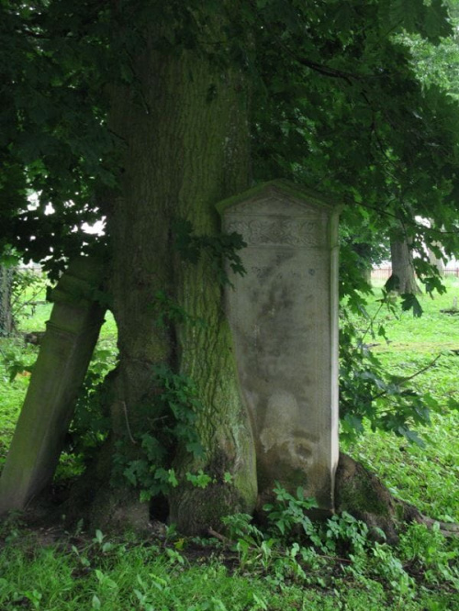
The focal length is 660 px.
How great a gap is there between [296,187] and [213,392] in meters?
1.38

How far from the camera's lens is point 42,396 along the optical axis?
14.1 ft

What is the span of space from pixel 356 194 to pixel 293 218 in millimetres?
1339

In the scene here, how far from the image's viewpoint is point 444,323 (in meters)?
15.0

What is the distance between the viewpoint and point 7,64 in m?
3.16

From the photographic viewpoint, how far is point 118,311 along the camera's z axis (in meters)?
4.23

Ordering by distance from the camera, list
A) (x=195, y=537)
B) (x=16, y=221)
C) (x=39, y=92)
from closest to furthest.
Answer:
(x=39, y=92)
(x=195, y=537)
(x=16, y=221)

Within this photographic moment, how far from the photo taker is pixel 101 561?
357cm

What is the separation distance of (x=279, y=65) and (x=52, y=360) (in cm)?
276

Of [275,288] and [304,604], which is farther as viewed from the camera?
[275,288]

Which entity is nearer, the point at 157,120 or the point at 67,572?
the point at 67,572

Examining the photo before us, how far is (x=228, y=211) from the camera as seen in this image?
13.7ft

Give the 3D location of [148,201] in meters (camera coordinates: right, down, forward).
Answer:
(-0.51, -0.65, 4.17)

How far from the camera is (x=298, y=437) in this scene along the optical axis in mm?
4281

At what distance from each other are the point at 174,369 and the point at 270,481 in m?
0.98

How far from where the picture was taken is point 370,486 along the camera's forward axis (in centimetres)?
439

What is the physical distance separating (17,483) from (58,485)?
18.3 inches

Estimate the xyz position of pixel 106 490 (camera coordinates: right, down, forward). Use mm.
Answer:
(-744, 1123, 4031)

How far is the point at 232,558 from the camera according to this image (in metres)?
3.81

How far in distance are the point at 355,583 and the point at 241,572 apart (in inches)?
25.5

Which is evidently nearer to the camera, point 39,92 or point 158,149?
point 39,92

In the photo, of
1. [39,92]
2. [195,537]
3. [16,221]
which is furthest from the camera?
[16,221]

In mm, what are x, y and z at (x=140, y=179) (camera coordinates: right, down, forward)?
(-558, -795, 4180)
